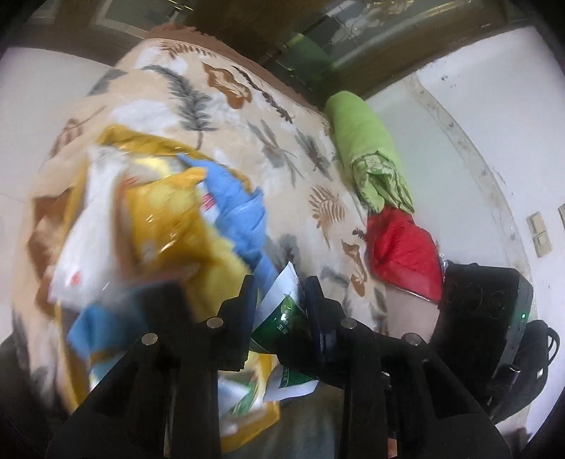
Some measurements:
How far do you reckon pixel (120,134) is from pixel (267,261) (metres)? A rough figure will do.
0.18 metres
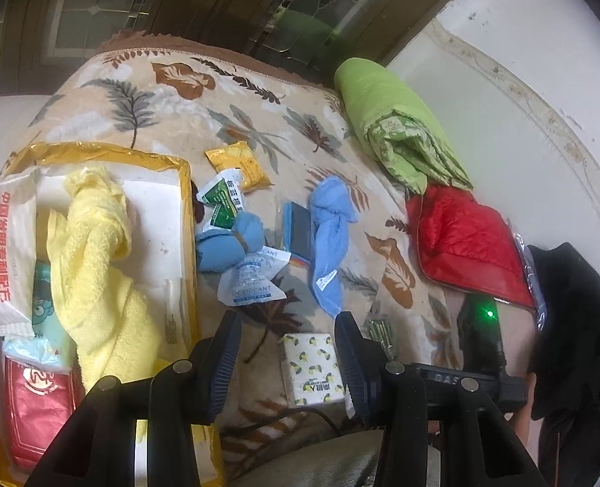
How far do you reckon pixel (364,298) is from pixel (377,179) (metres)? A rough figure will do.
0.30 metres
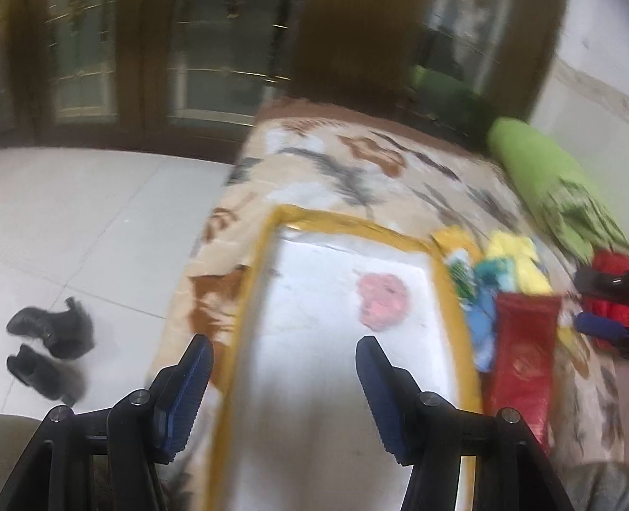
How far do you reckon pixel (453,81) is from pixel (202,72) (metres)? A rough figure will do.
0.96 metres
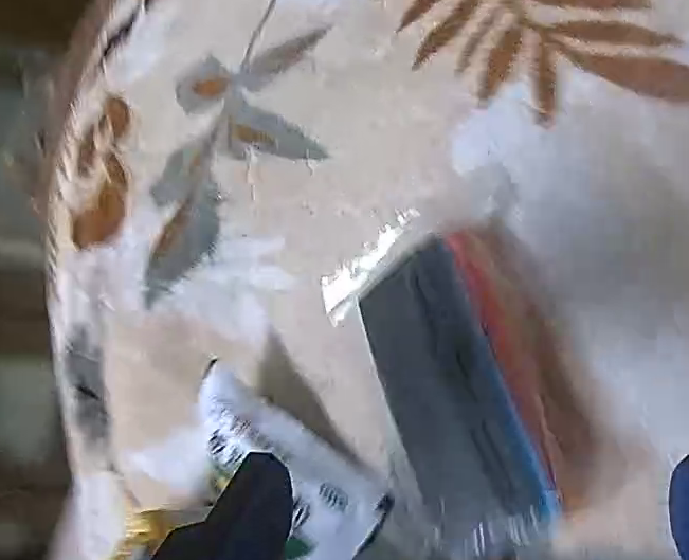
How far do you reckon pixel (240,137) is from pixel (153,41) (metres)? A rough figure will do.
0.18 metres
